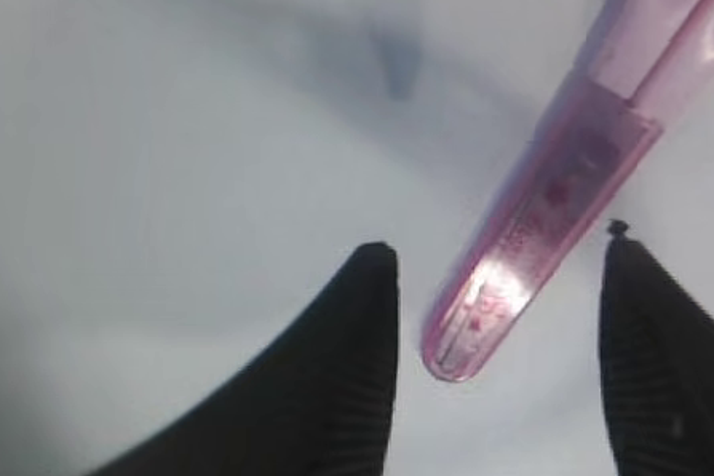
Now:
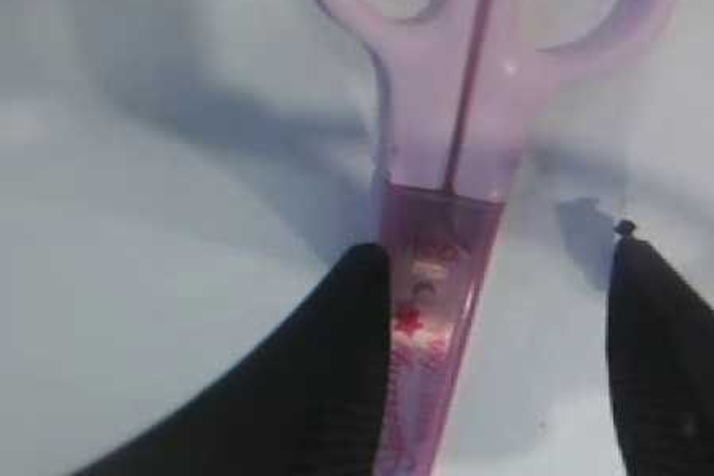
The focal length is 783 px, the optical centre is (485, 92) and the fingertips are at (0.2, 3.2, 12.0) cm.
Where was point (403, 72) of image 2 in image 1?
[638, 2]
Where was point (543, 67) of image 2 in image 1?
out of view
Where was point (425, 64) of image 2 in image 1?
[658, 4]
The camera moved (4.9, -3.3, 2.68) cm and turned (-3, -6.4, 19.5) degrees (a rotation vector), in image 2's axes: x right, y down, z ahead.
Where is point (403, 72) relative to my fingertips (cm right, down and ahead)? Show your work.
Match in image 1: (638, 2)
Lens distortion: small
Corrected for the turn = (638, 2) rotated by (3, 6.4, -19.5) degrees = (684, -105)
Parallax in x = 684 - 403 = 281 px
Pixels from centre = 684 - 485 = 199 px
Depth = (focal length * move right - pixels from centre * move ahead) / parallax = (783 * 4.9 - 199 * 2.68) / 281 = (3836.7 - 533.32) / 281 = 3303.38 / 281 = 11.8 cm
Right of the camera = (x - centre x) * depth / focal length = (403 - 485) * 11.8 / 783 = -1.2 cm
Down from the camera = (y - centre y) * depth / focal length = (72 - 92) * 11.8 / 783 = -0.3 cm
Offset = (right, down, depth) - fingertips = (-1.2, -0.3, 11.8) - (0.2, 3.2, 12.0) = (-1.4, -3.5, -0.2) cm
If I closed now, would that point be between the fingertips? no
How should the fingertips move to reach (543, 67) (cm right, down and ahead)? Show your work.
Match in image 1: out of view, so can't triangulate
Depth ~ 11.8 cm
Right of the camera = (x - centre x) * depth / focal length = (543 - 485) * 11.8 / 783 = 0.9 cm
Down from the camera = (y - centre y) * depth / focal length = (67 - 92) * 11.8 / 783 = -0.4 cm
Offset = (right, down, depth) - fingertips = (0.9, -0.4, 11.8) - (0.2, 3.2, 12.0) = (0.7, -3.6, -0.2) cm
If I closed now, would that point be between the fingertips? no
